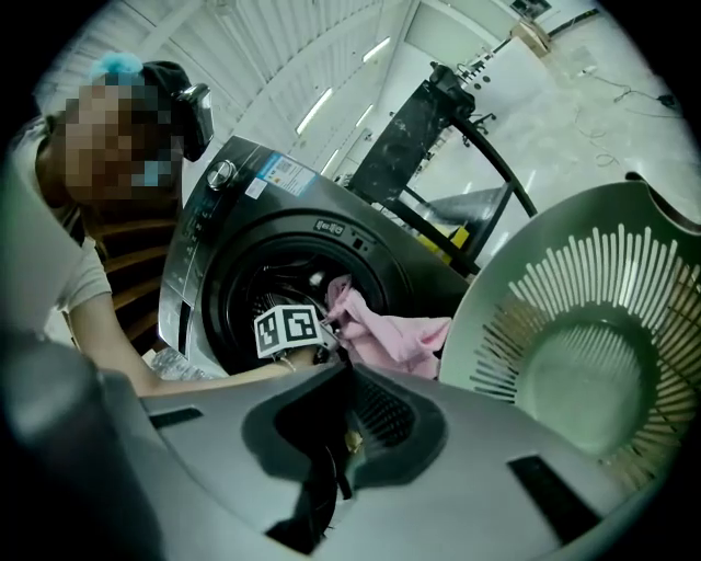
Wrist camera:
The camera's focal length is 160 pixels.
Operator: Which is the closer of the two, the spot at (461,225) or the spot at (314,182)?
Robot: The spot at (314,182)
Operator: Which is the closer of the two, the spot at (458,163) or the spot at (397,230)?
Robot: The spot at (397,230)
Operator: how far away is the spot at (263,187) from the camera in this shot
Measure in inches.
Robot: 10.7 in
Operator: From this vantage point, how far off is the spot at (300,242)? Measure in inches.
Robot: 12.3 in
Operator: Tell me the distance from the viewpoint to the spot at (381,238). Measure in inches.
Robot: 12.9 in
